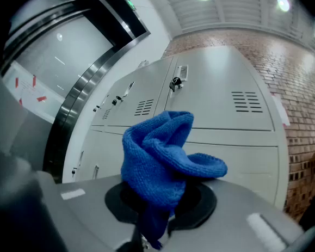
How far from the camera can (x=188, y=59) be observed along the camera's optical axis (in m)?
0.290

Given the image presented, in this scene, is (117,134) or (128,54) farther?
(128,54)

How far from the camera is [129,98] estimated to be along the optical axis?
358 mm

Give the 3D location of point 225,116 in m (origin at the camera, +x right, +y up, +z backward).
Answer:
(0.137, 0.020, -0.136)

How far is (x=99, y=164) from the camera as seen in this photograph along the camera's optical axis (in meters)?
0.271

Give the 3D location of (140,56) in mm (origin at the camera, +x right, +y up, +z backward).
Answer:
(-258, 997, -981)

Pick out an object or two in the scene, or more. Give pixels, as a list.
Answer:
- blue cloth [162,156]

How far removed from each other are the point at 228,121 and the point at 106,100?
70.2 centimetres

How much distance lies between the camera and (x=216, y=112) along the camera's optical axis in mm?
149

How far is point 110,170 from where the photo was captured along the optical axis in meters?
0.230

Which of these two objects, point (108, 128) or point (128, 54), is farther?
point (128, 54)

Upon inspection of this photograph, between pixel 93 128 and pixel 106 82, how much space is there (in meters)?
0.474

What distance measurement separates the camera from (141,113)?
0.265 m

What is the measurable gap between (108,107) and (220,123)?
1.804 ft

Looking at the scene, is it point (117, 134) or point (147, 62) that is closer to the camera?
point (117, 134)

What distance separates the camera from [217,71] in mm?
190

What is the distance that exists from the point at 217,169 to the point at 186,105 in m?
0.167

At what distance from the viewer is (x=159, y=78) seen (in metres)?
0.315
